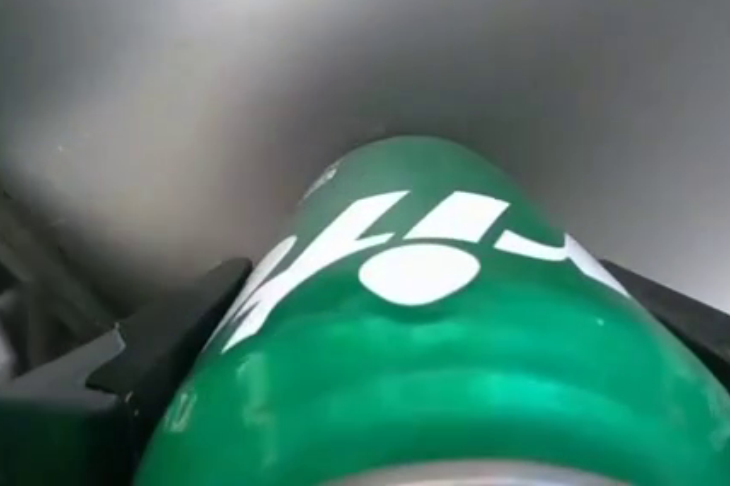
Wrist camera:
In this image, how far are the gripper's fingertips from the green soda can near (428,333)? Answer in a sentence.
Answer:
Distance is 0.056 metres.
